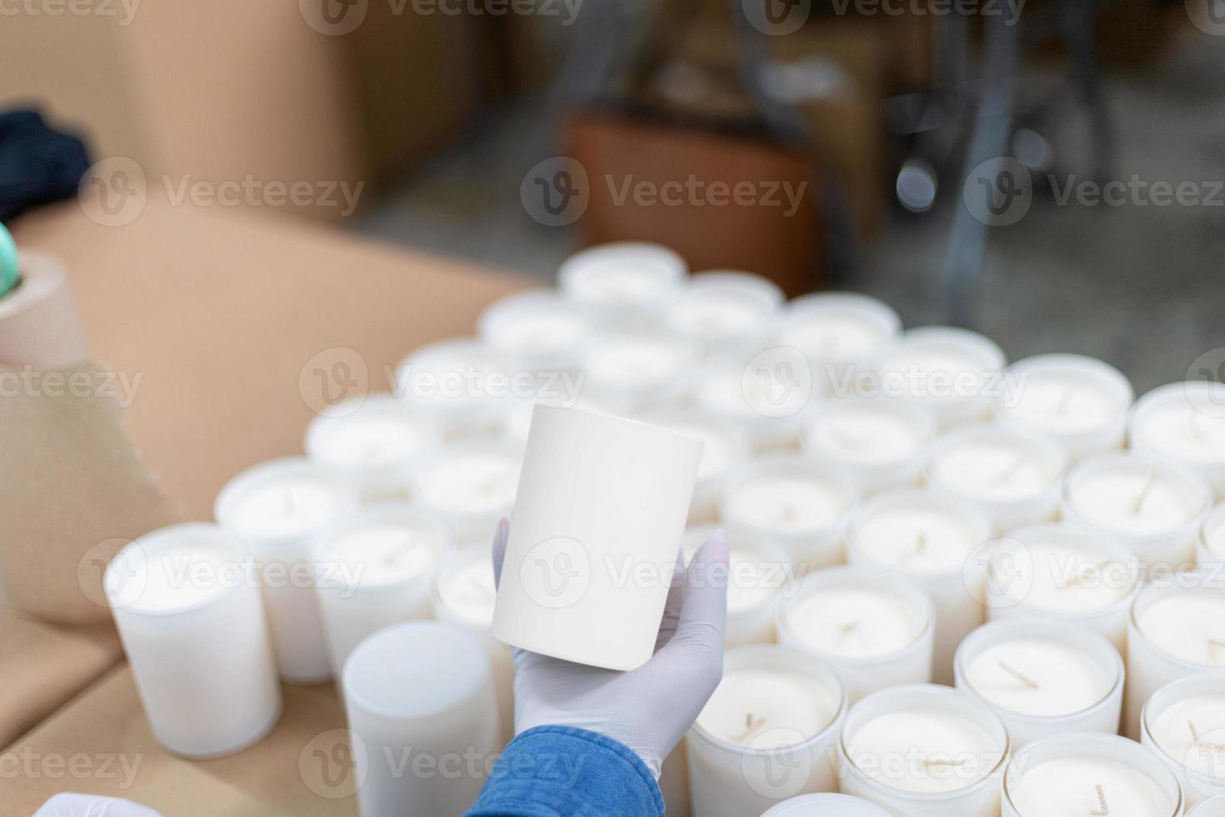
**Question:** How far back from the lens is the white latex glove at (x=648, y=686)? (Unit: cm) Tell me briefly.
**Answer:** Estimated at 77 centimetres.

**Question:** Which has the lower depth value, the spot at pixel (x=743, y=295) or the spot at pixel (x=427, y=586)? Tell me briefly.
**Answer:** The spot at pixel (x=427, y=586).

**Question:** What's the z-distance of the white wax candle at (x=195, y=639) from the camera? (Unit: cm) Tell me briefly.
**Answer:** The camera is 85 centimetres from the white wax candle at (x=195, y=639).

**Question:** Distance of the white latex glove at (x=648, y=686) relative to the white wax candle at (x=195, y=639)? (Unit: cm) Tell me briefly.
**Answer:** Somewhere around 22 centimetres.

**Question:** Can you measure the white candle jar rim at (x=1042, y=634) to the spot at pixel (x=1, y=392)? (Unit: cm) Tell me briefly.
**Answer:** ~49 centimetres

